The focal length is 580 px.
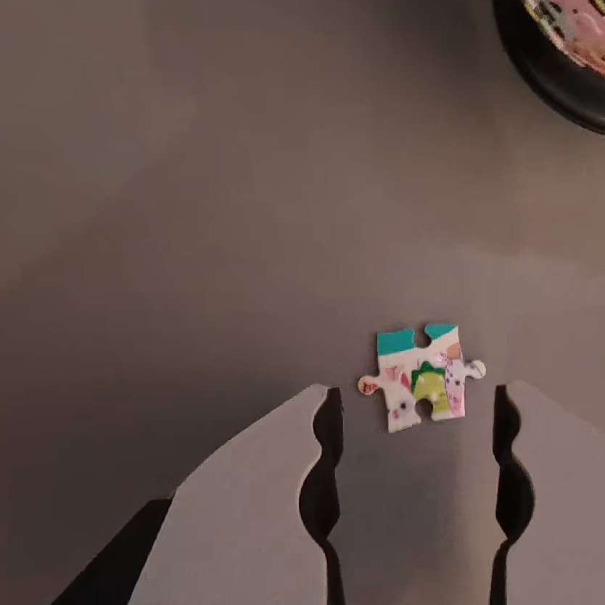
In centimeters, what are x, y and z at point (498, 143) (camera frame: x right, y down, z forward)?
(6.6, -4.9, 19.3)

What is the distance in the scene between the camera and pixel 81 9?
21.6 cm

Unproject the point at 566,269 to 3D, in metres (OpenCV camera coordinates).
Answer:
(0.085, -0.010, 0.179)

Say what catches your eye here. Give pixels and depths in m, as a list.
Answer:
- grey bench [29,106]: 0.207 m

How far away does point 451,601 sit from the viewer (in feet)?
0.49

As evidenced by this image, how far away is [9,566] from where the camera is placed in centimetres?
16.6

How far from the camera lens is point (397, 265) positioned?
18.4cm

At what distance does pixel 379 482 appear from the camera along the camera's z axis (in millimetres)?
164

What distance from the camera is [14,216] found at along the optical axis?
0.20 metres

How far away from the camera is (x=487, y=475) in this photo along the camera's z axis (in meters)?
0.16

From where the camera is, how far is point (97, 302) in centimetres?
18.7
